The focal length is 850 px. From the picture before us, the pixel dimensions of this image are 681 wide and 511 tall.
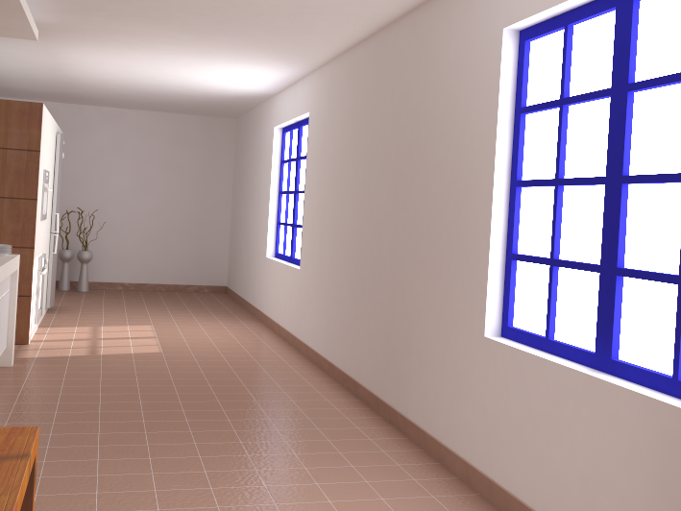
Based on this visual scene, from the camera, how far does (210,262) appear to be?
12268 mm

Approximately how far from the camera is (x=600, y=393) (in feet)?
9.83

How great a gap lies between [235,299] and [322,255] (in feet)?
15.0

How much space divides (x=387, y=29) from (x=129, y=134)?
7078mm

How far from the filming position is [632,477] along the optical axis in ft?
9.18

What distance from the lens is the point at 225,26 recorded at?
5954mm

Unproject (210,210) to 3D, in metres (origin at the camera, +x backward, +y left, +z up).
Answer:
(-12.22, 1.84, 0.64)

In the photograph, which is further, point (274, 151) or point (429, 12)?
point (274, 151)

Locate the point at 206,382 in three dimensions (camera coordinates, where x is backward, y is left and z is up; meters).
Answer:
(-6.06, 0.94, -0.89)

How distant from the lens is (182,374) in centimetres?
632

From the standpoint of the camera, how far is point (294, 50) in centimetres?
667

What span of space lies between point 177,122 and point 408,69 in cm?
744

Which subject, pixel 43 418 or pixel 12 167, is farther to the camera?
pixel 12 167

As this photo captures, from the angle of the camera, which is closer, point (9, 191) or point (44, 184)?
point (9, 191)

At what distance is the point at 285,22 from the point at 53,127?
3.79 meters

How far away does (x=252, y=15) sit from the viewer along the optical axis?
5.56 m

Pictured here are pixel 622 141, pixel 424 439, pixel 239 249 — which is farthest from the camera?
pixel 239 249

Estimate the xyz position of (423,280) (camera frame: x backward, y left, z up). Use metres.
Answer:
(-4.74, -0.46, -0.14)

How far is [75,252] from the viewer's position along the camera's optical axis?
38.7 feet

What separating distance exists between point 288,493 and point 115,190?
345 inches

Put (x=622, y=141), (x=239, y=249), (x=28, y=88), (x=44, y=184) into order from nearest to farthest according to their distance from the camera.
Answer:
(x=622, y=141) < (x=44, y=184) < (x=28, y=88) < (x=239, y=249)

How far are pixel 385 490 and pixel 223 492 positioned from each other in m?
0.72

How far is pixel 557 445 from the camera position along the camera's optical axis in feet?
10.7
